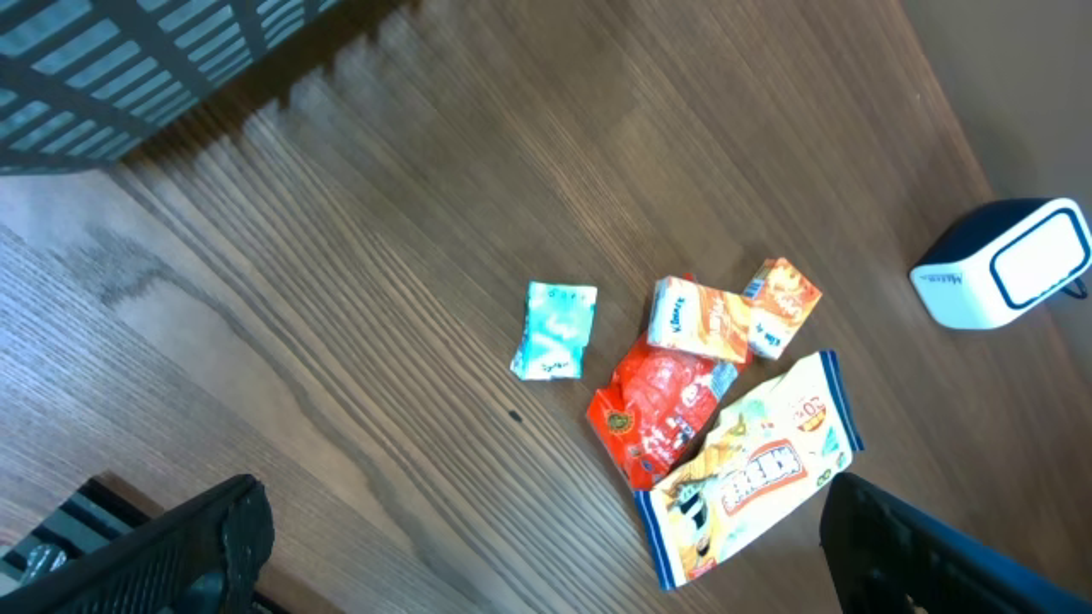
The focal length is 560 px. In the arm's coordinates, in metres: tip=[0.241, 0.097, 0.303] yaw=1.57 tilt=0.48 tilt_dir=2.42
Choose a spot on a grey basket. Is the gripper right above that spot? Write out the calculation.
Grey basket: at (111, 62)
Where the gripper would land: (401, 311)
Error right in the picture ≈ -0.114 m
Error up in the picture ≈ 0.113 m
Picture right, in the arm's axes = (cos(yaw), sin(yaw)) = (cos(1.57), sin(1.57)) = (0.001, 1.000)
Picture up, in the arm's axes = (-sin(yaw), cos(yaw)) = (-1.000, 0.001)
Move = error right * picture right + error up * picture up = -0.114 * (0.001, 1.000) + 0.113 * (-1.000, 0.001) = (-0.113, -0.114) m
New position = tip + move = (0.241, 0.097) + (-0.113, -0.114) = (0.128, -0.017) m
Length of the move = sqrt((-0.113)^2 + (-0.114)^2) = 0.161 m
Lined up (within 0.02 m)? 0.161 >= 0.02, so no
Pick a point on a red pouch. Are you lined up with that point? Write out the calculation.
Red pouch: at (650, 410)
Where the gripper would land: (401, 311)
Error right in the picture ≈ 0.184 m
Error up in the picture ≈ -0.079 m
Picture right, in the arm's axes = (cos(yaw), sin(yaw)) = (cos(1.57), sin(1.57)) = (0.001, 1.000)
Picture up, in the arm's axes = (-sin(yaw), cos(yaw)) = (-1.000, 0.001)
Move = error right * picture right + error up * picture up = 0.184 * (0.001, 1.000) + (-0.079) * (-1.000, 0.001) = (0.079, 0.184) m
New position = tip + move = (0.241, 0.097) + (0.079, 0.184) = (0.320, 0.281) m
Length of the move = sqrt(0.079^2 + 0.184^2) = 0.200 m
Lined up (within 0.02 m)? 0.200 >= 0.02, so no
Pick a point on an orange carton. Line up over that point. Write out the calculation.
Orange carton: at (782, 295)
Where the gripper would land: (401, 311)
Error right in the picture ≈ 0.311 m
Error up in the picture ≈ 0.007 m
Picture right, in the arm's axes = (cos(yaw), sin(yaw)) = (cos(1.57), sin(1.57)) = (0.001, 1.000)
Picture up, in the arm's axes = (-sin(yaw), cos(yaw)) = (-1.000, 0.001)
Move = error right * picture right + error up * picture up = 0.311 * (0.001, 1.000) + 0.007 * (-1.000, 0.001) = (-0.007, 0.311) m
New position = tip + move = (0.241, 0.097) + (-0.007, 0.311) = (0.234, 0.408) m
Length of the move = sqrt((-0.007)^2 + 0.311^2) = 0.311 m
Already lined up (within 0.02 m)? 0.311 >= 0.02, so no
